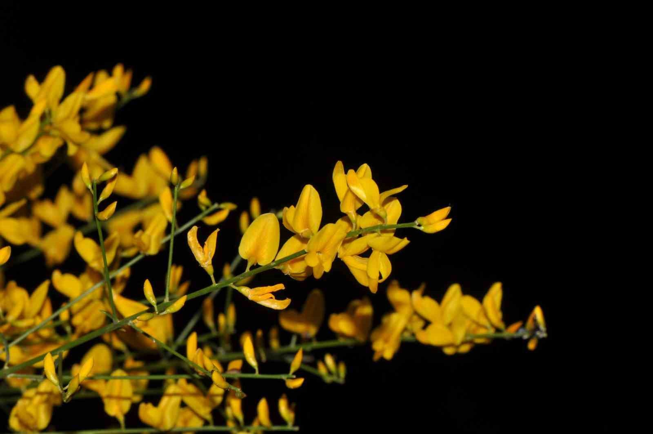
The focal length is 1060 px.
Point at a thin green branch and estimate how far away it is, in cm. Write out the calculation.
Pixel: (103, 253)
Edge pixels: (93, 181), (115, 321)
Size in pixels = √((115 - 93)² + (321 - 181)²) = 142 px
Real size ≈ 2.7 cm
Depth = focal length × real size / size in pixels = 1060 × 2.7 / 142 = 20.2 cm
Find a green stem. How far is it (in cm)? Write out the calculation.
Pixel: (156, 376)
Edge pixels: (7, 376), (293, 376)
Size in pixels = 293 - 7 = 286 px
Real size ≈ 5.6 cm
Depth = focal length × real size / size in pixels = 1060 × 5.6 / 286 = 20.8 cm
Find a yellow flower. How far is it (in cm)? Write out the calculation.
Pixel: (392, 323)
Edge pixels: (377, 359), (403, 289)
Size in pixels = √((403 - 377)² + (359 - 289)²) = 75 px
Real size ≈ 1.8 cm
Depth = focal length × real size / size in pixels = 1060 × 1.8 / 75 = 25.4 cm
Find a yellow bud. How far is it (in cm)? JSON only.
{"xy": [250, 352], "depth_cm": 21.1}
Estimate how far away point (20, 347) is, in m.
0.24
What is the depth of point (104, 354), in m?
0.25
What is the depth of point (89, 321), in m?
0.24
